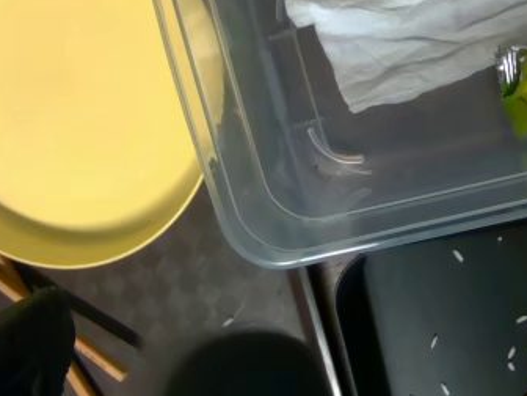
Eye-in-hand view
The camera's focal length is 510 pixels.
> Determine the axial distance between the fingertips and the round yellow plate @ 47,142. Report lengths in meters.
0.184
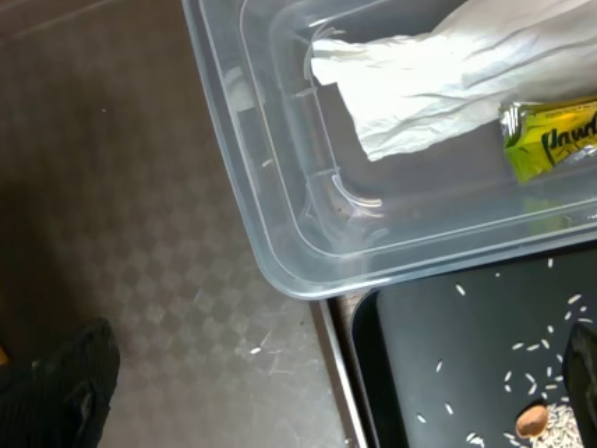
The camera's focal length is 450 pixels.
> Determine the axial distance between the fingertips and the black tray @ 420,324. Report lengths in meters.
0.135
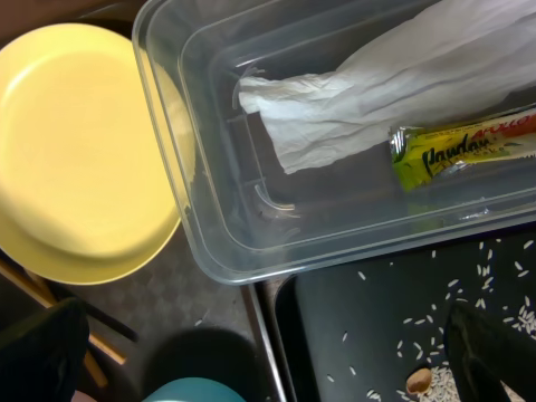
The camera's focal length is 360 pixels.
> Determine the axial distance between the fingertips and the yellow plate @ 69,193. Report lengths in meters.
0.185
